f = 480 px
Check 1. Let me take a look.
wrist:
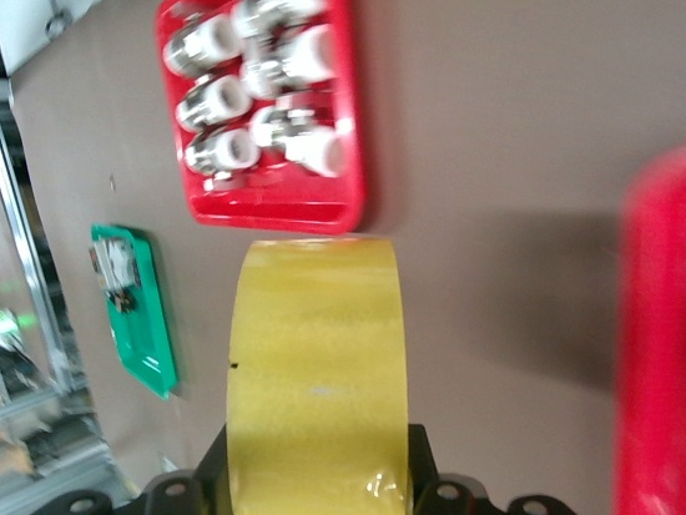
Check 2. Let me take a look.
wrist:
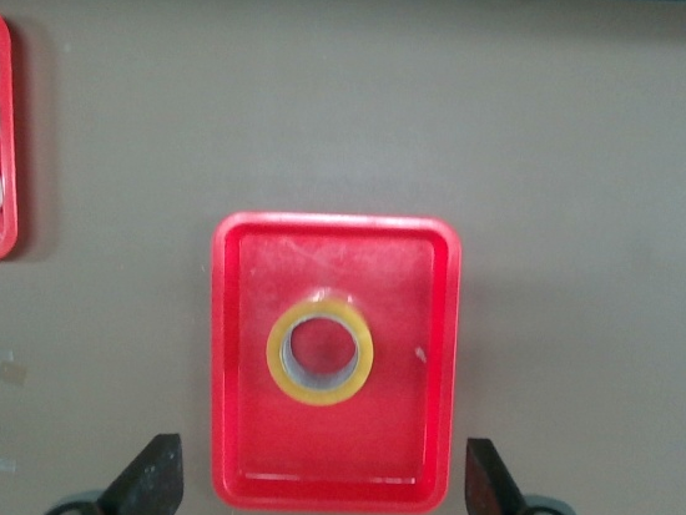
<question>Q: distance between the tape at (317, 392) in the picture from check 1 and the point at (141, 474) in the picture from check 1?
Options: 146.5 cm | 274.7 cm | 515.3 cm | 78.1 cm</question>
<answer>146.5 cm</answer>
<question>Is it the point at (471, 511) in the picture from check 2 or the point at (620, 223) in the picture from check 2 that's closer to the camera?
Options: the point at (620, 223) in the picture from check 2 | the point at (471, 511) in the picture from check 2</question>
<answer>the point at (471, 511) in the picture from check 2</answer>
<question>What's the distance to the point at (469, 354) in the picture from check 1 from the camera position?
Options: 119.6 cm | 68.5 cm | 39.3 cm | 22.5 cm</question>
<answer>39.3 cm</answer>
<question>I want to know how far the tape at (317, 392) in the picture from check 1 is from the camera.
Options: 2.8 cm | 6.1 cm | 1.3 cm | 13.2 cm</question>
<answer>13.2 cm</answer>
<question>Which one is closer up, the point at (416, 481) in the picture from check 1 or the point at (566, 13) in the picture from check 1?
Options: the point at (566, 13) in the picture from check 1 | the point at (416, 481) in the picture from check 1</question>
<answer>the point at (416, 481) in the picture from check 1</answer>
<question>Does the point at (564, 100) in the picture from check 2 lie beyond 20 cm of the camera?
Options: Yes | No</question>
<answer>Yes</answer>
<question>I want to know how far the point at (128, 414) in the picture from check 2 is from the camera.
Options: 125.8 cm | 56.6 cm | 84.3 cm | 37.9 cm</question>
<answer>56.6 cm</answer>
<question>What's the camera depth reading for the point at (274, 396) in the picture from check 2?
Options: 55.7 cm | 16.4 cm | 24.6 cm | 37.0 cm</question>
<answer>55.7 cm</answer>
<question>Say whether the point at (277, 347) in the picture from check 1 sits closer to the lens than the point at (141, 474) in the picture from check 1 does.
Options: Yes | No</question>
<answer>Yes</answer>
